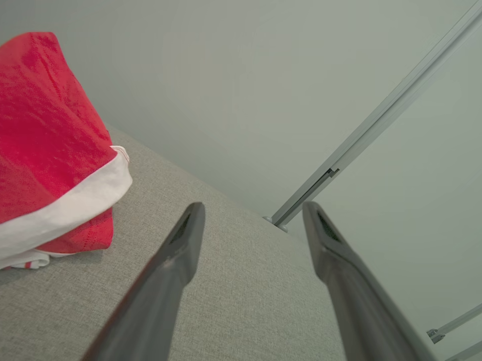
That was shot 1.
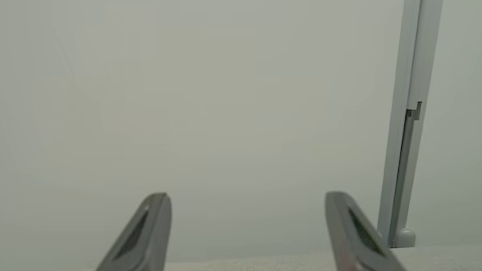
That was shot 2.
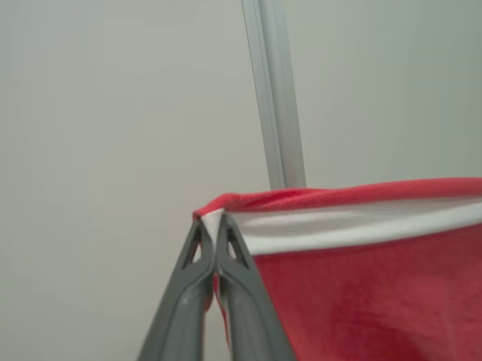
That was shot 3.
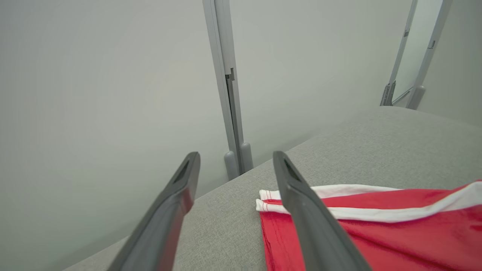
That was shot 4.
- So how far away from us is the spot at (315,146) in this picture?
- The depth is 434 millimeters.
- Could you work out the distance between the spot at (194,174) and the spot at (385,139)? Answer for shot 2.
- That's roughly 351 millimeters.
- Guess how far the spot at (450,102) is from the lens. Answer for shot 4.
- About 915 millimeters.
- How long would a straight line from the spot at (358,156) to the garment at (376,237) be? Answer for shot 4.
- I get 186 millimeters.
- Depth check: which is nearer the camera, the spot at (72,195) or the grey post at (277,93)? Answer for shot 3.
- The spot at (72,195) is closer to the camera.
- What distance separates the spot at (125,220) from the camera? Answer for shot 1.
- The depth is 269 millimeters.
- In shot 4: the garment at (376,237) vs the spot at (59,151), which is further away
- Probably the spot at (59,151).
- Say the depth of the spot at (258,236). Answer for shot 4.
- Its depth is about 249 millimeters.
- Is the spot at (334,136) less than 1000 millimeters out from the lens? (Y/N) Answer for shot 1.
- Y
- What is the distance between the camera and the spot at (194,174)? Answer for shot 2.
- 698 millimeters.
